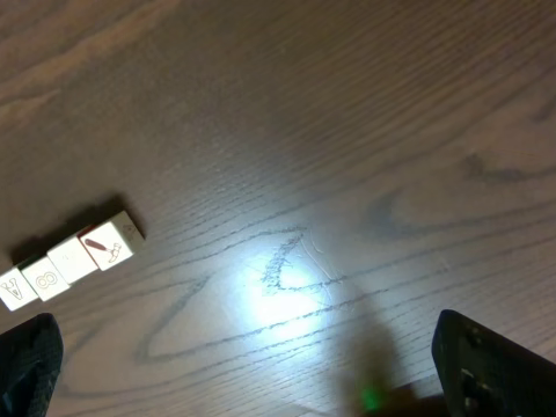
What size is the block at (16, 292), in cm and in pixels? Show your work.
True size ≈ 3.0 cm
Endpoints: (2, 274), (25, 305)
Size in pixels = sqrt((25 - 2)^2 + (305 - 274)^2) = 39 px
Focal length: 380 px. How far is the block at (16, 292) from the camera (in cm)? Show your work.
Distance from the camera = focal length * true size / size in pixels = 380 * 3.0 / 39 = 29.2 cm
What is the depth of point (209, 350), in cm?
32.8
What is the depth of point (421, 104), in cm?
25.6
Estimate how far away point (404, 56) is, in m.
0.249
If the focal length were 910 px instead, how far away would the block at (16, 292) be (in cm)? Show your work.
Distance from the camera = focal length * true size / size in pixels = 910 * 3.0 / 39 = 70.0 cm
